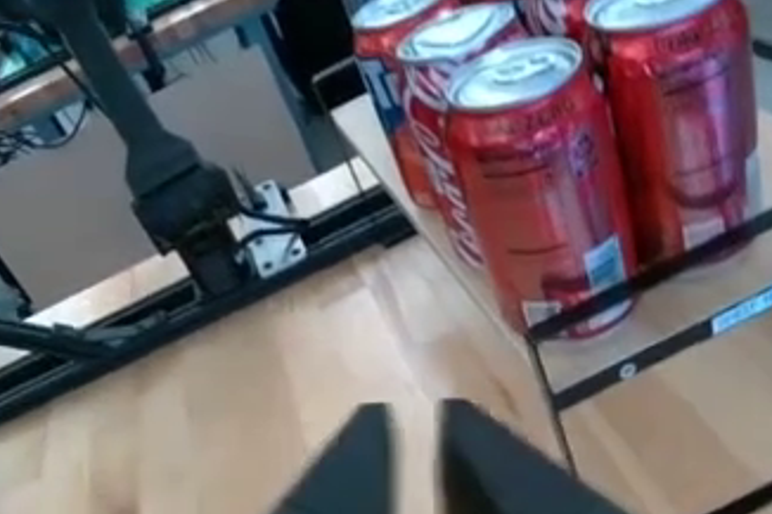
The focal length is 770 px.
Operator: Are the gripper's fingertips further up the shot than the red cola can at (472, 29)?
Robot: no
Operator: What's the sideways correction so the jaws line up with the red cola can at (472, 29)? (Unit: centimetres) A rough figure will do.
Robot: right: 5cm
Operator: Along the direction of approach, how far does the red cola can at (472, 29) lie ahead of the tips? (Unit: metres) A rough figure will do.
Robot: 0.27m
